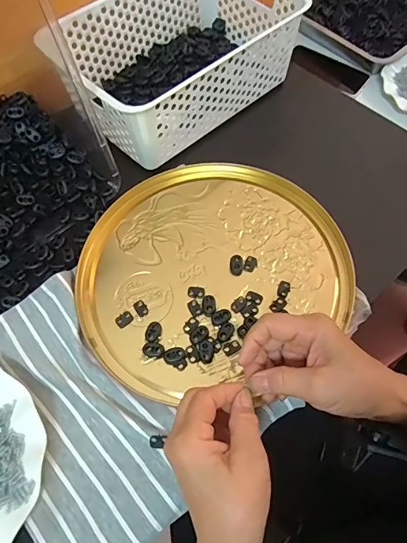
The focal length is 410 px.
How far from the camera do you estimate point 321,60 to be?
79.9cm

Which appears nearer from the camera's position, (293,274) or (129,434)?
(129,434)

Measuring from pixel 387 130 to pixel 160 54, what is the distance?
1.165ft

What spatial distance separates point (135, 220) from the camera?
49.3cm

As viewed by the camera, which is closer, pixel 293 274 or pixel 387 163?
pixel 293 274

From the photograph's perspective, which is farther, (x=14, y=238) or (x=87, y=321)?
(x=14, y=238)

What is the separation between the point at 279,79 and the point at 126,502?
0.571 meters

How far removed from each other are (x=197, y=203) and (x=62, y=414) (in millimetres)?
277

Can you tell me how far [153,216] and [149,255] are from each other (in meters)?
0.055

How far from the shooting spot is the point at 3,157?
49.8 cm

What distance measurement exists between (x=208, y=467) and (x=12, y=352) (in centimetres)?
25.6

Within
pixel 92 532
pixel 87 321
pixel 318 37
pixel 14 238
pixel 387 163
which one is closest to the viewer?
pixel 92 532

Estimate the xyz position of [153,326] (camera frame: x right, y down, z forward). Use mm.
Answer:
(-52, 58, 424)

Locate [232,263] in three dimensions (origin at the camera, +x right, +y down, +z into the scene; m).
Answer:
(0.033, -0.009, 0.456)

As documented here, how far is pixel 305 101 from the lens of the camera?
63.2cm

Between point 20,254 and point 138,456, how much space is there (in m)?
0.263

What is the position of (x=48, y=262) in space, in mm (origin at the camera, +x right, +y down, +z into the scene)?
(-178, -10, 468)

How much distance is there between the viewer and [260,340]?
0.329 m

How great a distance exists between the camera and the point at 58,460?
0.372 metres

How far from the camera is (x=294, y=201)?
1.626 feet

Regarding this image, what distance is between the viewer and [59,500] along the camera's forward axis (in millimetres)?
355

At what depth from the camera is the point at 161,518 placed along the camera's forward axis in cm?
34.8

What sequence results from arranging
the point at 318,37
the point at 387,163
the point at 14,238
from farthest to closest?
the point at 318,37 > the point at 387,163 > the point at 14,238
